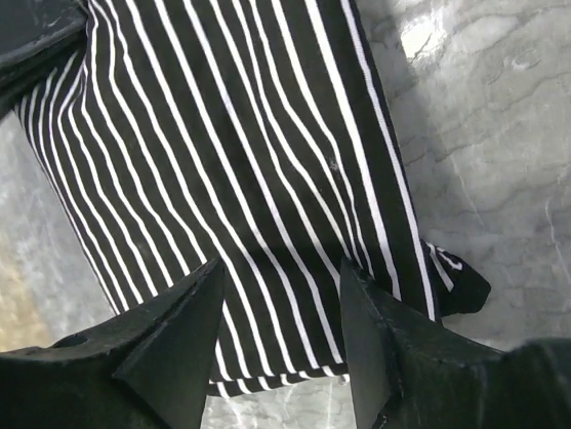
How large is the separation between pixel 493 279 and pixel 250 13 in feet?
0.394

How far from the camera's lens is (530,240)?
118 millimetres

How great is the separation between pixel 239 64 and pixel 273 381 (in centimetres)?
13.8

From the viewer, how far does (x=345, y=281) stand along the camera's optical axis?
13.3 cm

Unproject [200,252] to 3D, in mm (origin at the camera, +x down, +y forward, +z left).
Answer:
(18, 191, 40)

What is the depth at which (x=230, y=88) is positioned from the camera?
0.155 meters

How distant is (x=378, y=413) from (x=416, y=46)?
0.332 feet

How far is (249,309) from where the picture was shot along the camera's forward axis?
179 mm

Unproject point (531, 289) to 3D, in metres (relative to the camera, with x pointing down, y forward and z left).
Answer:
(0.023, 0.122, -0.077)

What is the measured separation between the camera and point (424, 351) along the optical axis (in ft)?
0.216

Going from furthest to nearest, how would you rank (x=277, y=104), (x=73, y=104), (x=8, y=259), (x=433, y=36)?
(x=8, y=259) → (x=73, y=104) → (x=277, y=104) → (x=433, y=36)

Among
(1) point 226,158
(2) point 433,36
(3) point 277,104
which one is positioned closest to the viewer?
(2) point 433,36

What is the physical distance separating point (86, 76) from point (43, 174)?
0.111 m

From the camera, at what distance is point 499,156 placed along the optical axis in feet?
0.382

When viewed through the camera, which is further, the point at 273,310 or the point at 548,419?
the point at 273,310

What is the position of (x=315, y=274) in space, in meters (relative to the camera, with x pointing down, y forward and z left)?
(0.024, 0.160, -0.012)

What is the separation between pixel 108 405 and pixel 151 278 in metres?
0.160

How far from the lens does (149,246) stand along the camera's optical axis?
20.8 cm

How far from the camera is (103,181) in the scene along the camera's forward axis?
20.8cm

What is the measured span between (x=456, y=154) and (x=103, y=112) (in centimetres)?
15.8

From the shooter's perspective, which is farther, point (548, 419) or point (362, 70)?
point (362, 70)

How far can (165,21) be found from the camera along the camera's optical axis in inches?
6.23

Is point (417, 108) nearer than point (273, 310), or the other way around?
point (417, 108)
